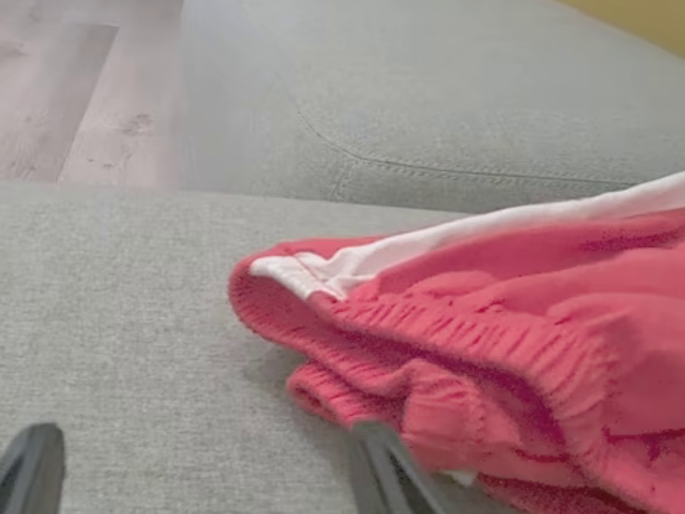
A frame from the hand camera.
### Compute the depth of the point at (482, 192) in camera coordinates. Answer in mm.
Approximately 552 mm

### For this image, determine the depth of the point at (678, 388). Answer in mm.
Approximately 160 mm

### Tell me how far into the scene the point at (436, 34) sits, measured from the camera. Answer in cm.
Approximately 75.9 cm

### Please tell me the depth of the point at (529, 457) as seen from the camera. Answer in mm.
Approximately 157 mm

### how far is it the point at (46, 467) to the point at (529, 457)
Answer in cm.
Approximately 10.7 cm

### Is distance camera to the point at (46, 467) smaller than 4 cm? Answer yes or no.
No

